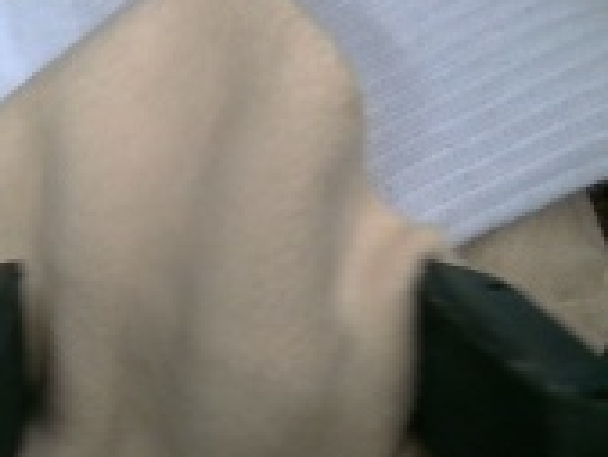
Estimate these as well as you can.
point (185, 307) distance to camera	9.3 cm
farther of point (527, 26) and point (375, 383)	point (527, 26)
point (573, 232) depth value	12.2 cm
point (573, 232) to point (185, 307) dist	6.1 cm
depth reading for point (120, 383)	9.5 cm
